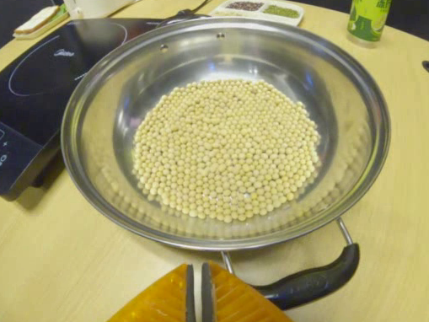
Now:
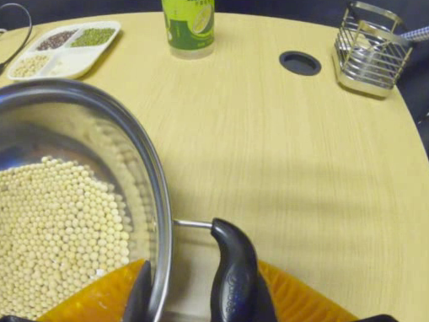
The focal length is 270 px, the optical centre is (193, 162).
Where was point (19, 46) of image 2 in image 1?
[200, 3]
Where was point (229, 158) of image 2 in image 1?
[402, 114]
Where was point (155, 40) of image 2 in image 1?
[333, 28]
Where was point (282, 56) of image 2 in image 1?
[423, 63]
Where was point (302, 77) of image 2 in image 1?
out of view
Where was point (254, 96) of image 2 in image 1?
[411, 83]
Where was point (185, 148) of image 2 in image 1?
hidden
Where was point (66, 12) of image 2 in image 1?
out of view
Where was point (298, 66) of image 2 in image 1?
out of view
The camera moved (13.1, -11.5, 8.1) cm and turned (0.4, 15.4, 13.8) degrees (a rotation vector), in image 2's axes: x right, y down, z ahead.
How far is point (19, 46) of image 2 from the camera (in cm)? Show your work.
In image 1: (200, 3)
Lens distortion: too large to triangulate
Depth ≈ 39.6 cm
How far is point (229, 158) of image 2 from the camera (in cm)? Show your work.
In image 1: (402, 114)
Lens distortion: too large to triangulate
Depth ≈ 24.3 cm
